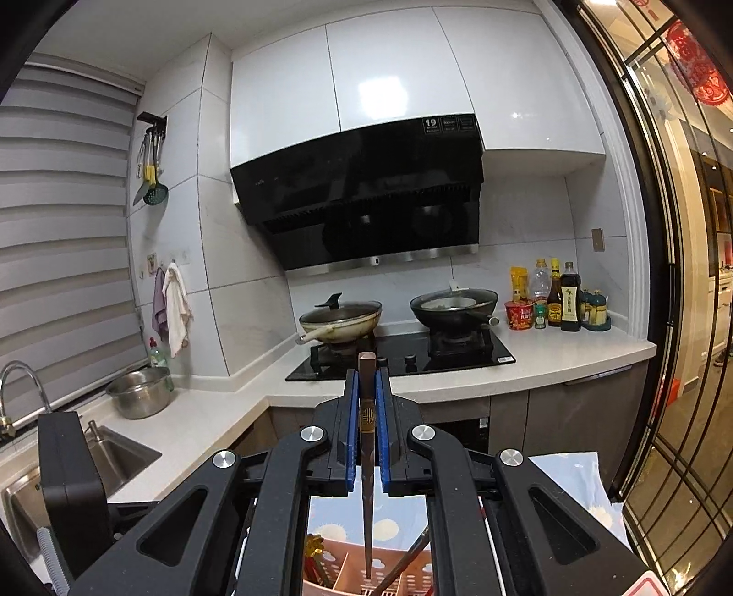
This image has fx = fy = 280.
what depth is the point at (386, 496) at
Measure in millimeters. A rough figure will do.
438 mm.

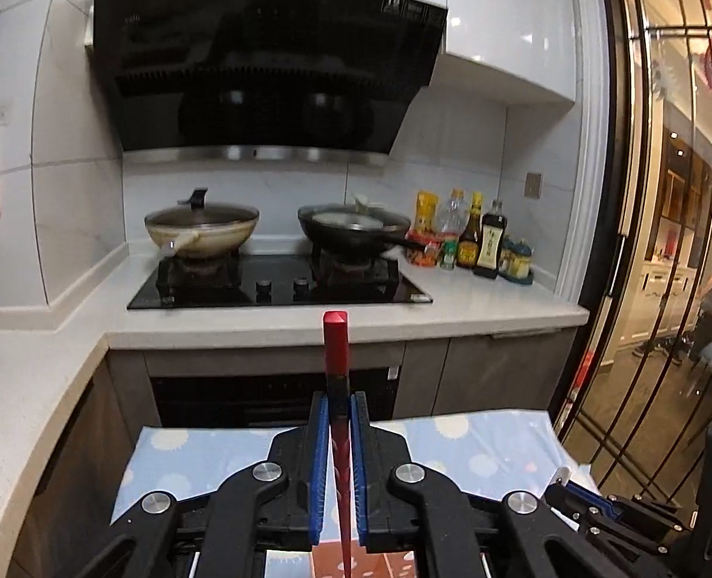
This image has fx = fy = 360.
what depth is the point at (108, 510) at
Measure in millimeters. A rough figure will do.
507 mm.

